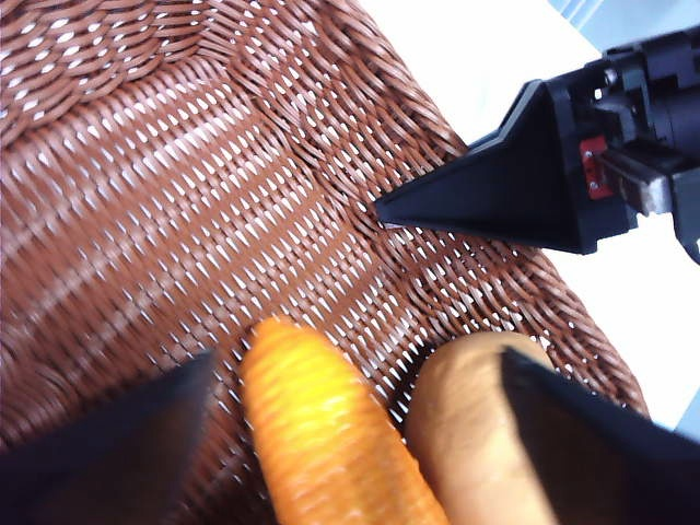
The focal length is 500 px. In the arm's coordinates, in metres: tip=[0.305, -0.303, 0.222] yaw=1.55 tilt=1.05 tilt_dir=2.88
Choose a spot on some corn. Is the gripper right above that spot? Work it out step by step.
Corn: at (329, 428)
Where the gripper would land: (301, 427)
Offset right in the image ≈ 0.010 m
Offset up in the image ≈ 0.000 m
Image right, in the arm's axes = (cos(yaw), sin(yaw)) = (cos(1.55), sin(1.55)) = (0.021, 1.000)
Image up, in the arm's axes = (-sin(yaw), cos(yaw)) = (-1.000, 0.021)
Move = offset right × image right + offset up × image up = 0.010 × (0.021, 1.000) + 0.000 × (-1.000, 0.021) = (0.000, 0.010) m
Target = tip + move = (0.305, -0.303) + (0.000, 0.010) = (0.305, -0.293) m
Distance to move = √(0.000² + 0.010²) = 0.010 m
Lined up (within 0.02 m)? 0.010 < 0.02, so yes
